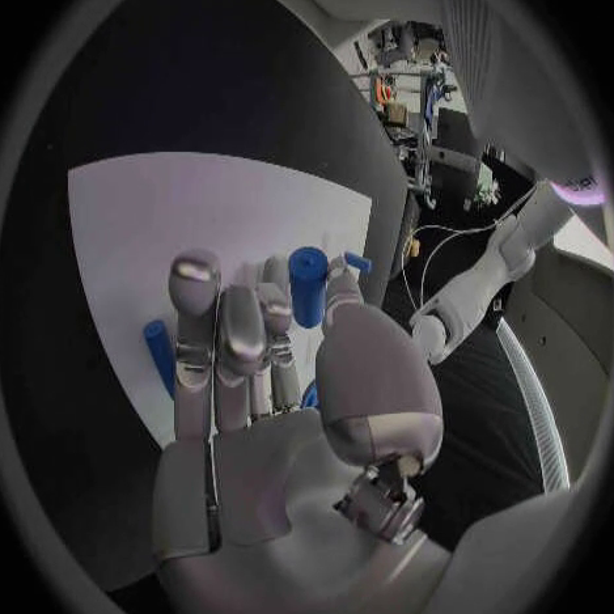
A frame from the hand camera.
Is the point at 169,210 located more distant from the camera compared to the point at 428,326? Yes or no?

No.

Tell me the distance between the point at 152,330 and the point at 169,210. Use millimetres.

Approx. 60 mm.

What is the depth value of the point at 301,140? Use millimetres.

Approx. 142 mm.

At what distance from the camera does the point at 330,147 appear? Use millimetres.

Approx. 176 mm.

How far into the scene is the point at 304,335, counting from the camera? Use millimetres.

Approx. 254 mm.

